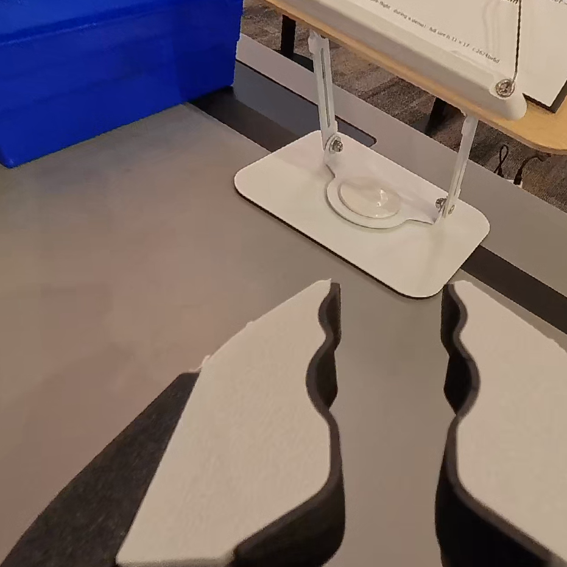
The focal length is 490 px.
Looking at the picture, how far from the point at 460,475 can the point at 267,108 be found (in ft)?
1.906

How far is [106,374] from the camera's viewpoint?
13.70 inches

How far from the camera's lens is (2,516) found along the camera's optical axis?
0.286m

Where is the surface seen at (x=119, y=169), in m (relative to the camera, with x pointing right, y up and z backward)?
(-0.138, 0.100, -0.497)

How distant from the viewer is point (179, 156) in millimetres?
522

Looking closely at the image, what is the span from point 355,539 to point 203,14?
49.8 cm

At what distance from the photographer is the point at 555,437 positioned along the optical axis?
7.0cm

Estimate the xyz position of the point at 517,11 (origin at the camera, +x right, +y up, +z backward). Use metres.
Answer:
(0.158, 0.181, -0.317)

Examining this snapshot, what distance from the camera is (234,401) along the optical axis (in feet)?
0.291

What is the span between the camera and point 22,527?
28.2 centimetres

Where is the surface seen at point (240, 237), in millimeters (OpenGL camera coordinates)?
(-30, 38, -450)

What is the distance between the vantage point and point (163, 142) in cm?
53.4

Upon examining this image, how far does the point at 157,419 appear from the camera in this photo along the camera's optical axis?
0.087 meters

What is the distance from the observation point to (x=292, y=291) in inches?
16.14
